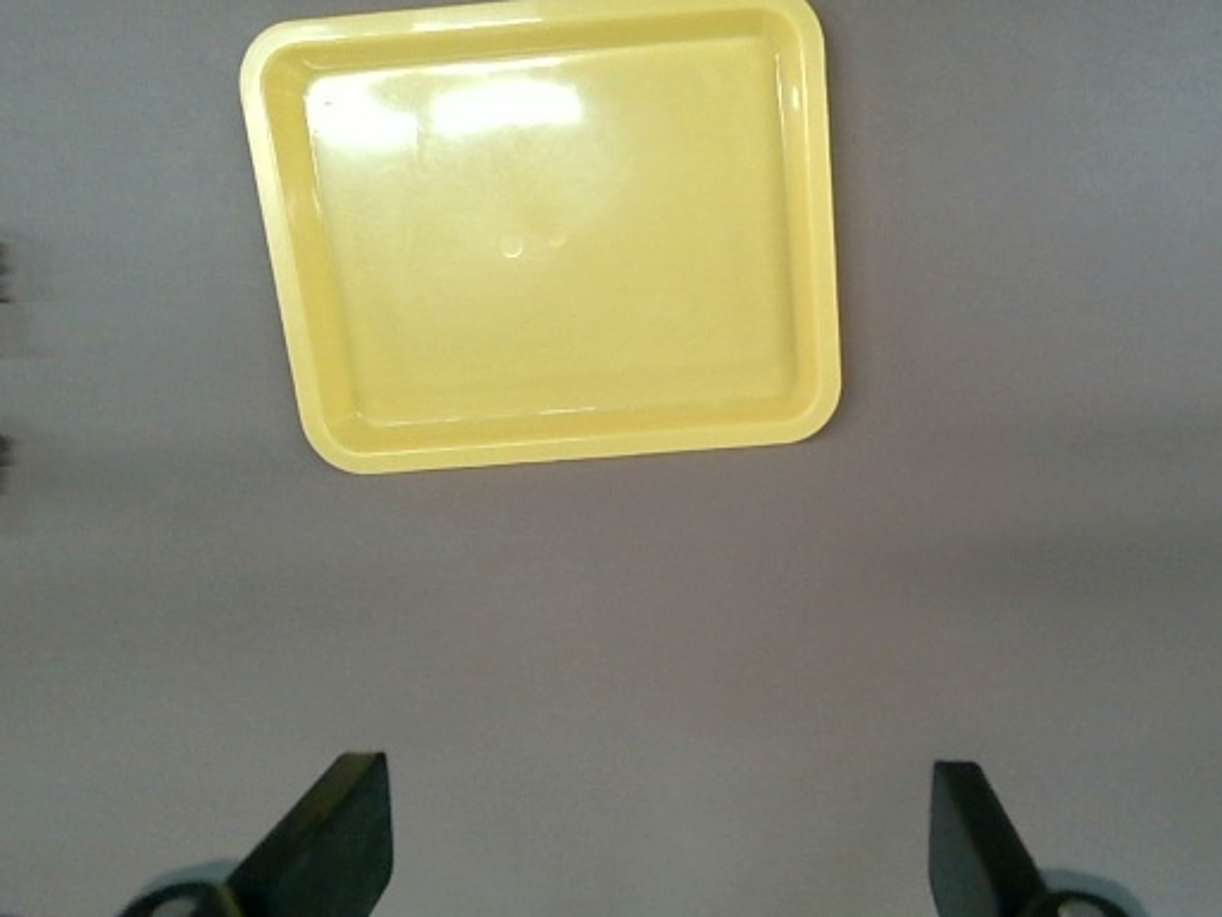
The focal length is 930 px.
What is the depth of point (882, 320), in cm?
57.9
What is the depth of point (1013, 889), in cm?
11.4
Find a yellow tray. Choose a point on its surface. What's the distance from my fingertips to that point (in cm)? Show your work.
Where the fingertips would meet: at (669, 777), depth ≈ 16.4 cm
Yellow tray: at (546, 213), depth ≈ 56.7 cm
Forward = object depth - fingertip depth = 56.7 - 16.4 = 40.3 cm
Right of the fingertips ≈ -10.2 cm
Down from the fingertips ≈ -20.1 cm
Straight-line distance = √(forward² + right² + down²) = √(40.3² + (-10.2)² + (-20.1)²) = 46.2 cm
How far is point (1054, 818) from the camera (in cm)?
65.8
